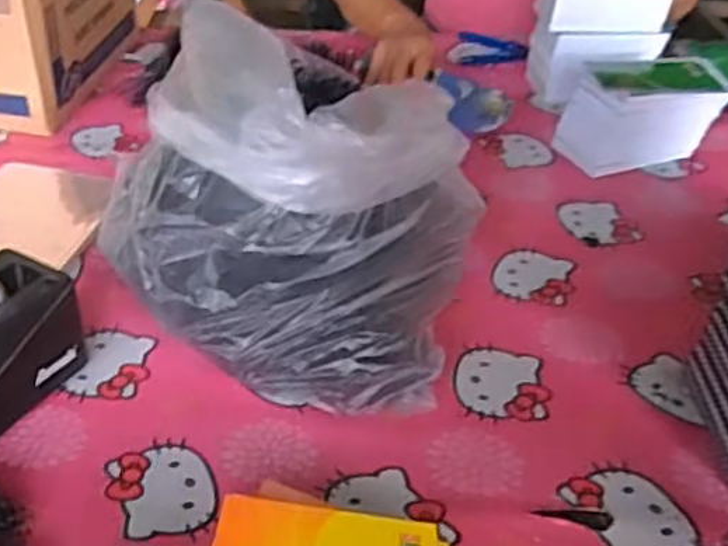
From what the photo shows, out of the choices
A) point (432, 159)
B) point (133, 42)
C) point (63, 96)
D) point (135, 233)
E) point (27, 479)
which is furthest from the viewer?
point (133, 42)

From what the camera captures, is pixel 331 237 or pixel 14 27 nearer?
pixel 331 237

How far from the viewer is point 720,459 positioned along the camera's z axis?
64.0 centimetres

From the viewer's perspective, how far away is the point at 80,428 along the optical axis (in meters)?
0.62

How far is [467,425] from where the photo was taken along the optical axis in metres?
0.65

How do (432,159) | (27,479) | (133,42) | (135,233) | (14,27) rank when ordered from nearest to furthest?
(27,479) → (135,233) → (432,159) → (14,27) → (133,42)

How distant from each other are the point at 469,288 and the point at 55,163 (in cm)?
50.8

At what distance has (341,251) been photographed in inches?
25.47

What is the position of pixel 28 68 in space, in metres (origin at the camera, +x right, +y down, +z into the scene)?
(-0.386, -0.237, 0.944)

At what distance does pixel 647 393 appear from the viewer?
699 millimetres

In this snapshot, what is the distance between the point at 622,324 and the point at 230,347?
35.3cm

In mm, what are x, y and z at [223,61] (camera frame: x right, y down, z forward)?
(-104, -157, 624)

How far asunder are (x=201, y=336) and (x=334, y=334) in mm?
102

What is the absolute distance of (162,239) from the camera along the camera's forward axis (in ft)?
2.07

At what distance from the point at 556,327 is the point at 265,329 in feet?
0.90

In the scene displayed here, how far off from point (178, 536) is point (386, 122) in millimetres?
340

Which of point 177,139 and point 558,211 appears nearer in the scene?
point 177,139

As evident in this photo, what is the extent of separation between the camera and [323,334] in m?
0.64

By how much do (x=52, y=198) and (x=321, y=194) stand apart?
23.69 inches

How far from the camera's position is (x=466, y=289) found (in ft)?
2.57

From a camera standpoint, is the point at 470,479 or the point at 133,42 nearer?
the point at 470,479

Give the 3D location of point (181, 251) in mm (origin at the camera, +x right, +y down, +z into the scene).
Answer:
(-140, -16, 639)

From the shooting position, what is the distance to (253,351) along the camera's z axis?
2.048 feet
